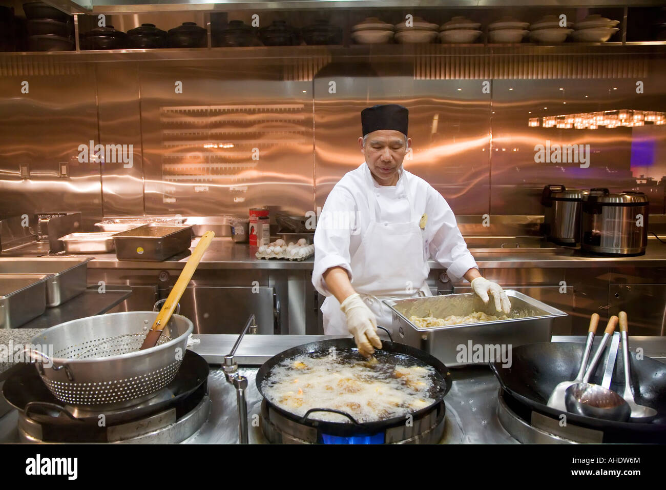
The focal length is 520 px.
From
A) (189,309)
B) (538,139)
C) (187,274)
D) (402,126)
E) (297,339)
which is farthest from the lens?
(538,139)

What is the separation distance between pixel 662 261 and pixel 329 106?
2.65 meters

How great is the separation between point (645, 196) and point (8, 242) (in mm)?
4687

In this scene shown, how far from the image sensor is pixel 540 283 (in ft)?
11.6

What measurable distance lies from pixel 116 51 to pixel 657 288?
4148mm

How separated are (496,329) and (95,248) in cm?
304

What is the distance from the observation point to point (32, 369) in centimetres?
135

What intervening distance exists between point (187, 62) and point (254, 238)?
1554mm

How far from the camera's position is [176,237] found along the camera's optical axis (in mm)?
3623

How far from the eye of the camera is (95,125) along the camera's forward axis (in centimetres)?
435

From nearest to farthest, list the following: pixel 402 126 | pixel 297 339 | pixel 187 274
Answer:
pixel 187 274 → pixel 297 339 → pixel 402 126

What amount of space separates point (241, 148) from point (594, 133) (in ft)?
9.41

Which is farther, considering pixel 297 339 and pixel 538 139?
pixel 538 139

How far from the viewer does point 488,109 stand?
4219mm

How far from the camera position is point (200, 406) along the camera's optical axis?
4.08 feet

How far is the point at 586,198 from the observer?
3.75 m

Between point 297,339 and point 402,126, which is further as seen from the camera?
point 402,126

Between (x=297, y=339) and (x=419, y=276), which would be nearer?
(x=297, y=339)

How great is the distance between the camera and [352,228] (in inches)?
92.7

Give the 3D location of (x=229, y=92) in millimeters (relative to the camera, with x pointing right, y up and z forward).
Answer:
(-843, 1249, 4273)

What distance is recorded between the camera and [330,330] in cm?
248

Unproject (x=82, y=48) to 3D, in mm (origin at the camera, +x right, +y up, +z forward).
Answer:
(-1966, 1536, 4102)

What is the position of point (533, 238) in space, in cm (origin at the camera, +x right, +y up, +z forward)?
(162, 5, 424)
